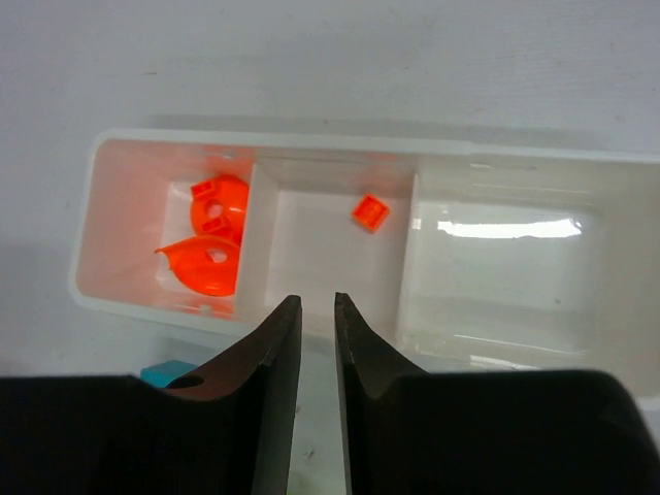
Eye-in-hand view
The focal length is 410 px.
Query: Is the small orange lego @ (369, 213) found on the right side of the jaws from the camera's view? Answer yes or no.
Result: yes
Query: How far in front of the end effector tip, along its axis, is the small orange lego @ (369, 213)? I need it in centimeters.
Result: about 8.4 centimeters
